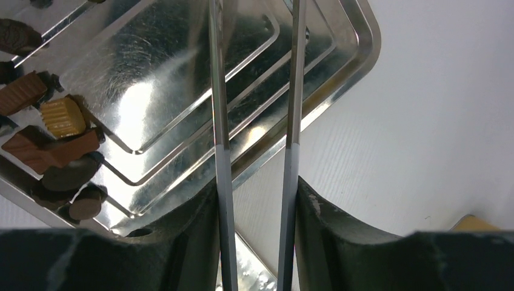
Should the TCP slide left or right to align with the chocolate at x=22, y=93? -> left
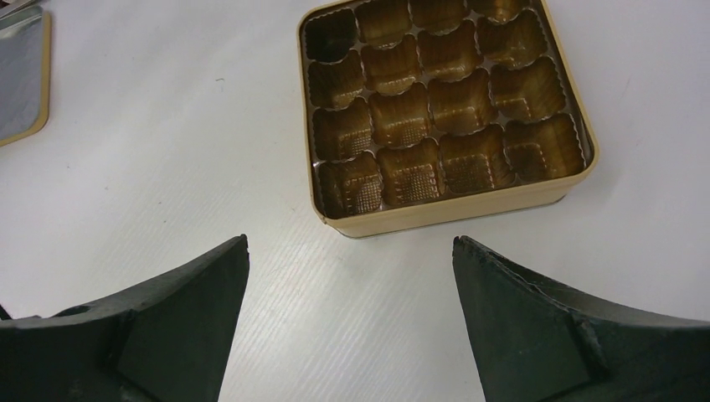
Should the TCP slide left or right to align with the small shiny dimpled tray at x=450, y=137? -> right
